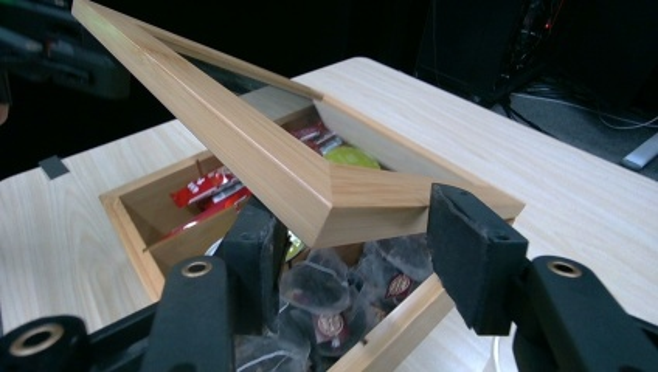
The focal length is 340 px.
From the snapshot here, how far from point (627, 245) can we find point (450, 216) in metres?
0.360

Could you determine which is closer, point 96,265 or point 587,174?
point 96,265

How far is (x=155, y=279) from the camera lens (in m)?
0.210

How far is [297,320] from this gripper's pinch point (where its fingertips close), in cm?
12.1

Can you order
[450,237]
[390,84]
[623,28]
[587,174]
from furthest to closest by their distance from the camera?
1. [623,28]
2. [390,84]
3. [587,174]
4. [450,237]

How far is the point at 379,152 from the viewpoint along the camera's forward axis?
0.331m

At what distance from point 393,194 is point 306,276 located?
13.1cm

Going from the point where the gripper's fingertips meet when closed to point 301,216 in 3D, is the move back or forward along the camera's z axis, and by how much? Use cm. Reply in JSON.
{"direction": "back", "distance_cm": 3.4}

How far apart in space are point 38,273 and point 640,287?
529 mm

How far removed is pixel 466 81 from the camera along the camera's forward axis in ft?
5.508

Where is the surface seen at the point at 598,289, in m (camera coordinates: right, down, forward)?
(0.046, 0.018, 0.057)

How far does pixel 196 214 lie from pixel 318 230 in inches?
10.62

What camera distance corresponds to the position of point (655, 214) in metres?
0.356

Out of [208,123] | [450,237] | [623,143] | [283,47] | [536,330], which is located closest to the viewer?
[536,330]

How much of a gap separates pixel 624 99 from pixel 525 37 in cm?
51.2

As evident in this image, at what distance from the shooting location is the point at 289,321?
0.200 m

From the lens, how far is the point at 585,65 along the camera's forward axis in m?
1.634

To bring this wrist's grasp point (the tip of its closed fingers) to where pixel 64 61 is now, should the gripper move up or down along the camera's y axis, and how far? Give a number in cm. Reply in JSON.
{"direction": "up", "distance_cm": 7.9}

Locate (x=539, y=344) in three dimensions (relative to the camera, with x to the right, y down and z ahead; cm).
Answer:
(3.8, 2.9, 6.0)

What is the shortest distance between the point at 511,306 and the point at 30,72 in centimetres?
25.9

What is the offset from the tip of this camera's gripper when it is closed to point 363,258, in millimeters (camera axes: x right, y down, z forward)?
(21, 54, 170)

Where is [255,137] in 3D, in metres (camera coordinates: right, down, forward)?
(-0.020, -0.013, 0.092)

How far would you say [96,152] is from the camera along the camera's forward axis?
43.1 cm

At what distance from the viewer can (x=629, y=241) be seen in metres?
0.328

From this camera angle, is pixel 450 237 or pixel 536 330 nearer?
pixel 536 330

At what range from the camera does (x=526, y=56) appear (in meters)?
1.759
